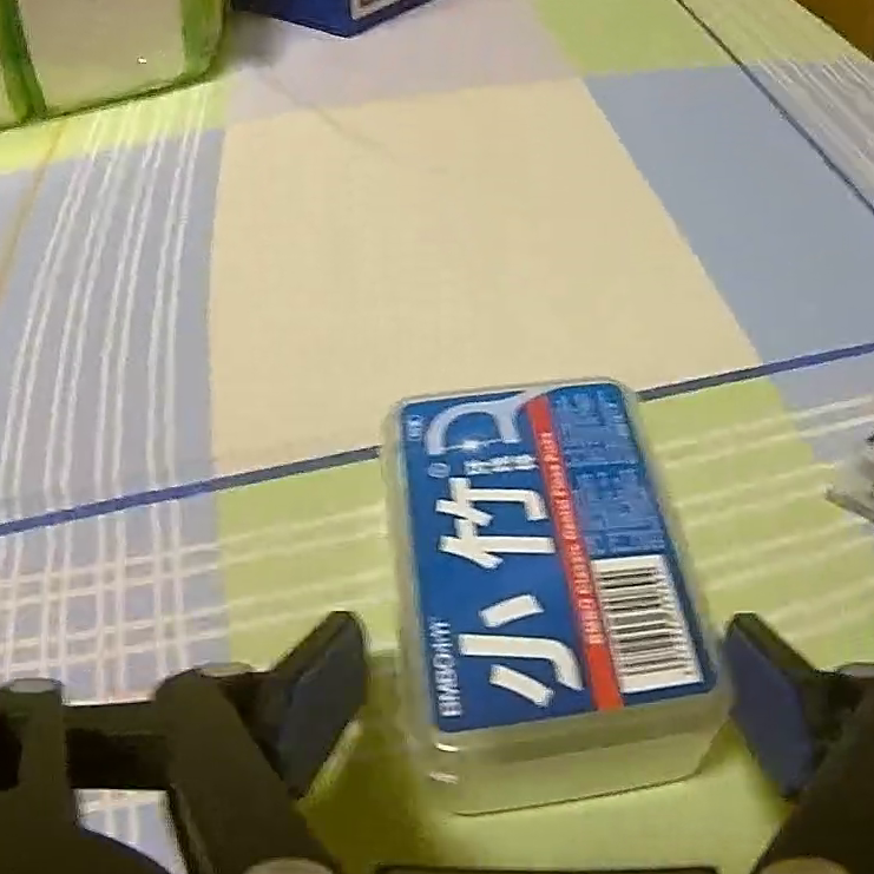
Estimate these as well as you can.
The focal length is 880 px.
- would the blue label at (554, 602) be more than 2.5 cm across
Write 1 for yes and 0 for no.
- 1
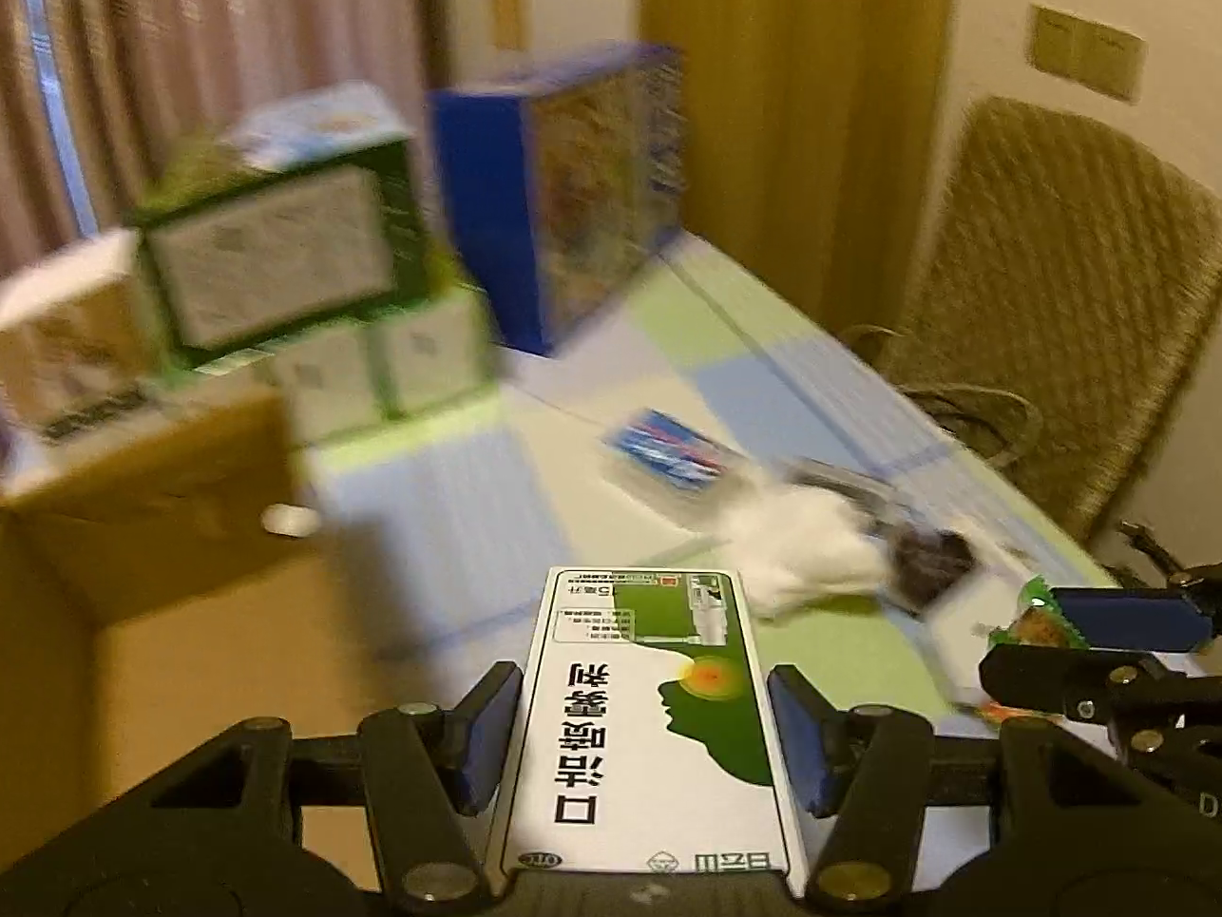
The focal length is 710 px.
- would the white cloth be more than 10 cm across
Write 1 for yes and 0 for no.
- 0
